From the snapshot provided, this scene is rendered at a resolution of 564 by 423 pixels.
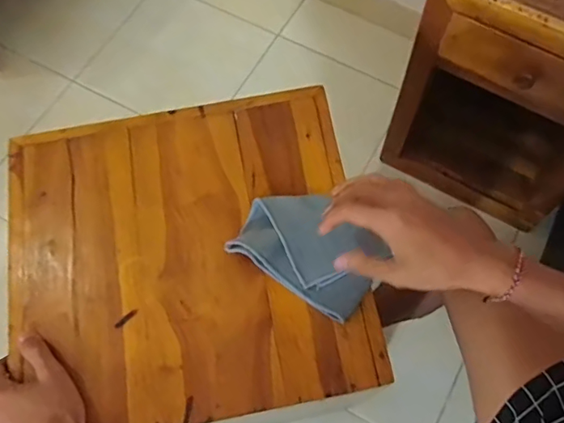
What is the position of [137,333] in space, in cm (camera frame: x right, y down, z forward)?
(-14.5, 12.7, 52.0)

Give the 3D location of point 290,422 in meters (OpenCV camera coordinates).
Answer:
(0.021, 0.445, 1.030)

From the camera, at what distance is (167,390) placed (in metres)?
0.496

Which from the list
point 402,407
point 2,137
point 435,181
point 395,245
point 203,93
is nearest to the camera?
point 395,245

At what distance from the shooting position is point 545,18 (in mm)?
749

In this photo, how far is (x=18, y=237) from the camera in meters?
0.582

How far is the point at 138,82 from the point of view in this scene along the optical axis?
57.33 inches

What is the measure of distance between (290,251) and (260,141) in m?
0.149

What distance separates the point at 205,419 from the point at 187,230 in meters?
0.198

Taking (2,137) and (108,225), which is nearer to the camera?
(108,225)

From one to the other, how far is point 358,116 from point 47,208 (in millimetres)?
1044

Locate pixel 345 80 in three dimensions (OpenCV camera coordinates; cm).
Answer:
(18.5, -36.5, 146.5)

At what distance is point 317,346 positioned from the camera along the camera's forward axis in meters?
0.499

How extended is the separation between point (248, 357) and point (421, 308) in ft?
1.348

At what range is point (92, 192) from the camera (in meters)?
0.593

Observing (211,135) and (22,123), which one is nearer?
(211,135)

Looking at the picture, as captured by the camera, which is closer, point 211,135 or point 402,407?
point 211,135

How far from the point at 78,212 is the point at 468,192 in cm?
91.9

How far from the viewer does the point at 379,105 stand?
4.734 feet

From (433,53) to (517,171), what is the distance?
468mm

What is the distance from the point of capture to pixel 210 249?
0.549m

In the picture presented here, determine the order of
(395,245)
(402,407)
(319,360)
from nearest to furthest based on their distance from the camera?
(395,245), (319,360), (402,407)

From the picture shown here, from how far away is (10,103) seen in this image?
4.556ft
